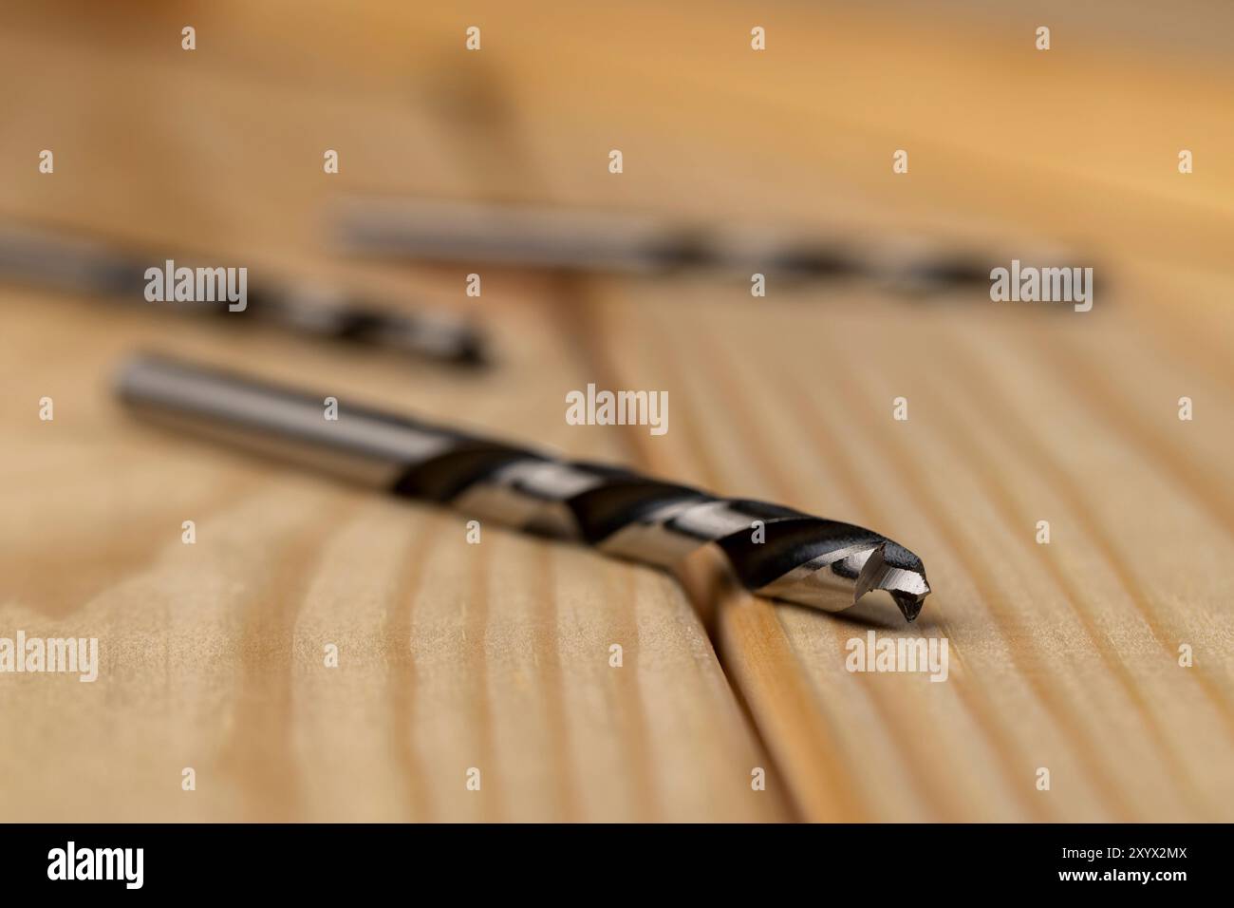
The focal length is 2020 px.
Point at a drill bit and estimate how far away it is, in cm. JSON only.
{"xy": [537, 491], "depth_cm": 20.1}
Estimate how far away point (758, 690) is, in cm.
17.3
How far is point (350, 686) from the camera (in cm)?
17.2
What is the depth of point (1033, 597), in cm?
19.0
